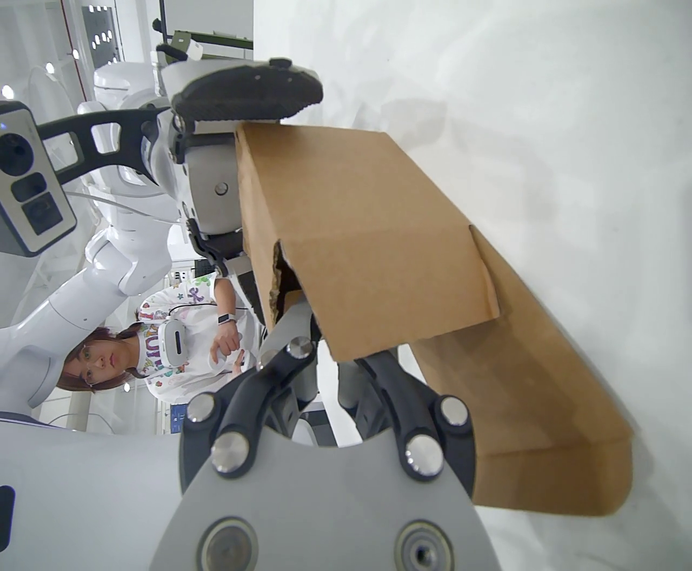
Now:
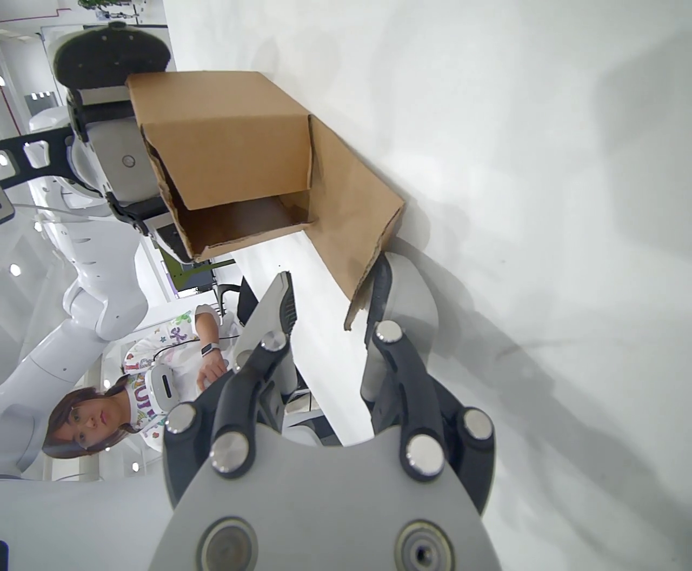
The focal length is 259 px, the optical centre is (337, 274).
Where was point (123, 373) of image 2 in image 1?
[137, 319]
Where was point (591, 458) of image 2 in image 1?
out of view
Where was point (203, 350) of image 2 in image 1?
[220, 319]
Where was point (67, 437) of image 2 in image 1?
[75, 372]
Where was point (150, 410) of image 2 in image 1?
[158, 360]
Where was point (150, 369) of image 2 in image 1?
[164, 322]
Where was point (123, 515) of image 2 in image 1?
[126, 480]
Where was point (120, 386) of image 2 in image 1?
[132, 331]
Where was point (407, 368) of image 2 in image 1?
on the gripper
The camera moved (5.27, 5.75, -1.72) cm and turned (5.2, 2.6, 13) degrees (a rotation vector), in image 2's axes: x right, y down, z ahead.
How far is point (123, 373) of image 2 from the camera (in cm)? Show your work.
Match in image 1: (137, 319)
Lens distortion: too large to triangulate
Depth by eye: about 86.5 cm
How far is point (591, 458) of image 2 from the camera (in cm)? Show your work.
Match in image 1: out of view, so can't triangulate
Depth by eye: about 6.7 cm
